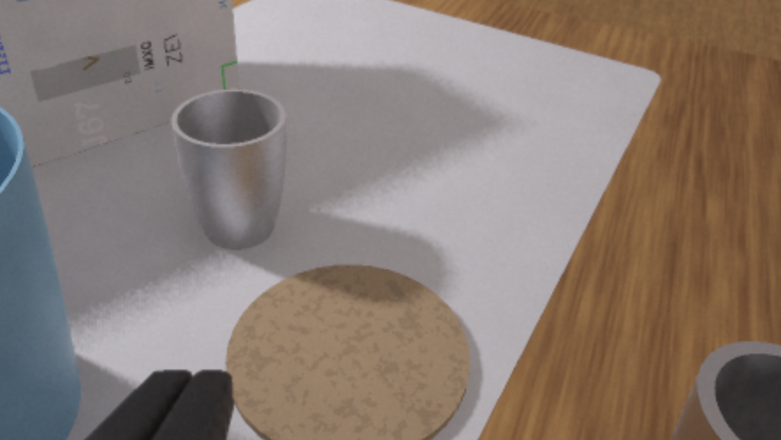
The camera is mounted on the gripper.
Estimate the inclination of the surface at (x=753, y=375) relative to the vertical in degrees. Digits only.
2
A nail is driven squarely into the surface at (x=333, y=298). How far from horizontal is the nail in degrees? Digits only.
90
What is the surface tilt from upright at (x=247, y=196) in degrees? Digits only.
5
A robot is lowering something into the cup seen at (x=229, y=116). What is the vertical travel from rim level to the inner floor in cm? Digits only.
5.6
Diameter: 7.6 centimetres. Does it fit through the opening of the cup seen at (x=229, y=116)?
no
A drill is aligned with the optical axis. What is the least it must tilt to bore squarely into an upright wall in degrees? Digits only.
40
